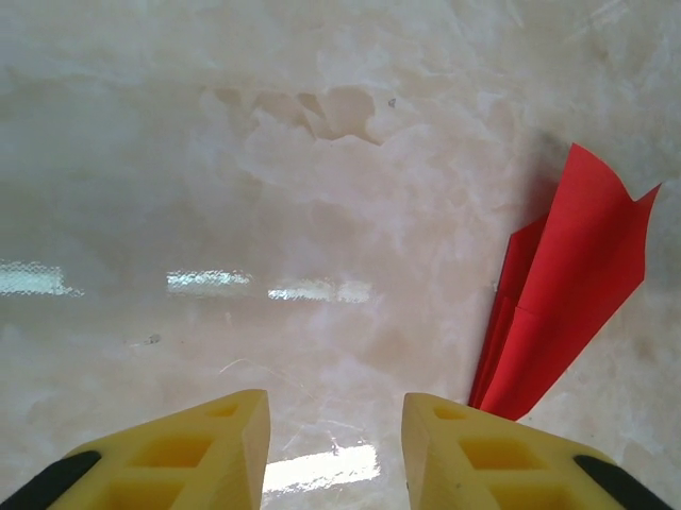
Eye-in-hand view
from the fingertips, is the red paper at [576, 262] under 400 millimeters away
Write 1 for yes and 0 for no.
1
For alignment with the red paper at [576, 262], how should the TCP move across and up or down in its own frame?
140 millimeters to the right, then 37 millimeters down
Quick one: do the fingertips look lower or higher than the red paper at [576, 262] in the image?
lower
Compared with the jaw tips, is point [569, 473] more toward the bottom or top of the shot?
bottom
